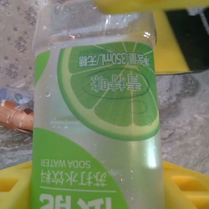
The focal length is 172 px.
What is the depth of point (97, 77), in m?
0.061
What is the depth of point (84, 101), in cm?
6.1
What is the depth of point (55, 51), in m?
0.067
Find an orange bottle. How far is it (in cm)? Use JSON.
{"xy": [11, 115], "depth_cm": 36.3}
